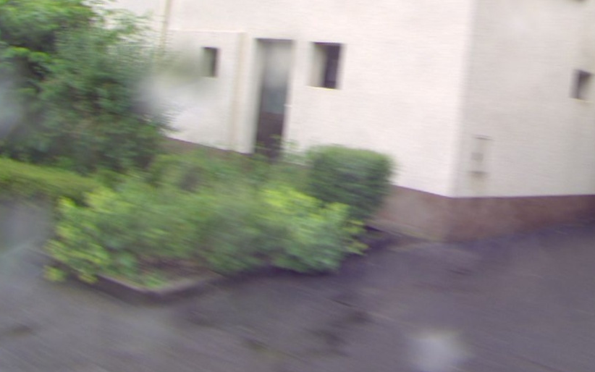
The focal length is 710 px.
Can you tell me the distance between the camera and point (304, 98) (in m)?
9.46

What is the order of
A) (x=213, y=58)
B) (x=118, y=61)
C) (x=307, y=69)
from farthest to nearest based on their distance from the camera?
1. (x=213, y=58)
2. (x=307, y=69)
3. (x=118, y=61)

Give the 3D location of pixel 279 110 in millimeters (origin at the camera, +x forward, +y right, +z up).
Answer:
(10223, -231, 1027)

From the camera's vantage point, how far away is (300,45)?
31.1 feet

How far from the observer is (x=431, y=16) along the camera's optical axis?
7.87 metres

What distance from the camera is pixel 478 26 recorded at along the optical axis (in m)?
7.49

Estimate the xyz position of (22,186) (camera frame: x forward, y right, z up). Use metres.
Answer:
(6.20, -2.11, 0.02)

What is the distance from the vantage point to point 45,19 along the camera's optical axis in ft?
26.8

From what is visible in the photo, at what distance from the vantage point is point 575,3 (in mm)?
8908

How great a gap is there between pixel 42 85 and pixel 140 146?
136 centimetres

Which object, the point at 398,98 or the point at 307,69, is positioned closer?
the point at 398,98

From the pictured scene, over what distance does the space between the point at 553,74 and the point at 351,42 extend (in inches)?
104

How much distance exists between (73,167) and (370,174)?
326 cm

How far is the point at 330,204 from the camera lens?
6.79 m

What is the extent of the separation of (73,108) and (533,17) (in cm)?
520

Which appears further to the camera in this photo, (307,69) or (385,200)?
(307,69)

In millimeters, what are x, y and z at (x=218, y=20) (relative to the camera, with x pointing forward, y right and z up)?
(10843, -1124, 2355)

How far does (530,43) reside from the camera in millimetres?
8254

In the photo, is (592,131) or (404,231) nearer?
(404,231)

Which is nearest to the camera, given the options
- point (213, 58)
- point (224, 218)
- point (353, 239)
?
point (224, 218)

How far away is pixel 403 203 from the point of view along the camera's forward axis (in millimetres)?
8085

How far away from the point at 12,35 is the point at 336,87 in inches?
143

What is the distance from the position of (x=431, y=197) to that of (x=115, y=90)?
3411mm
